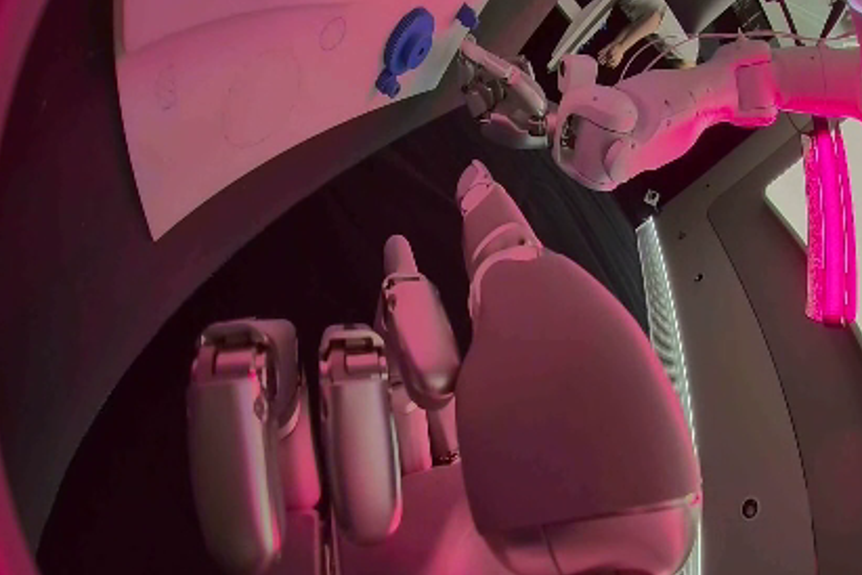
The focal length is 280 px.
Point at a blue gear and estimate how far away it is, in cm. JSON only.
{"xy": [410, 40], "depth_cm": 22.1}
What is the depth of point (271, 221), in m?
0.258
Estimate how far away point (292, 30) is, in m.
0.121
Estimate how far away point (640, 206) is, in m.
2.444
